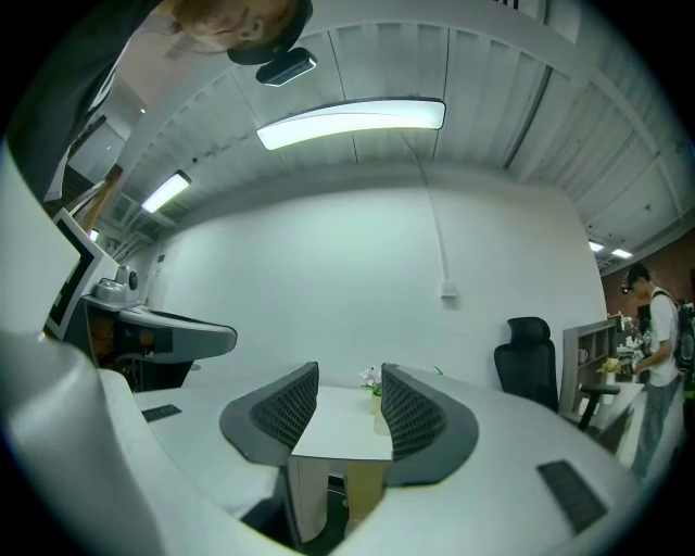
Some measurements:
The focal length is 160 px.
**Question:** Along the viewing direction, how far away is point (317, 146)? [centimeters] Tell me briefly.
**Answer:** From the viewpoint of this photo, point (317, 146) is 111.0 cm away.

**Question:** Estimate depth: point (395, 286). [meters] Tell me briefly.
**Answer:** Relative to the camera, point (395, 286) sits at a depth of 0.910 m.

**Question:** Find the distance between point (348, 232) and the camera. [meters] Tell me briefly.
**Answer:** Point (348, 232) appears at a camera distance of 1.069 m.

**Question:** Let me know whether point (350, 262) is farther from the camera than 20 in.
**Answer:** yep

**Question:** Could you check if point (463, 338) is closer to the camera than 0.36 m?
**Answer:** nope

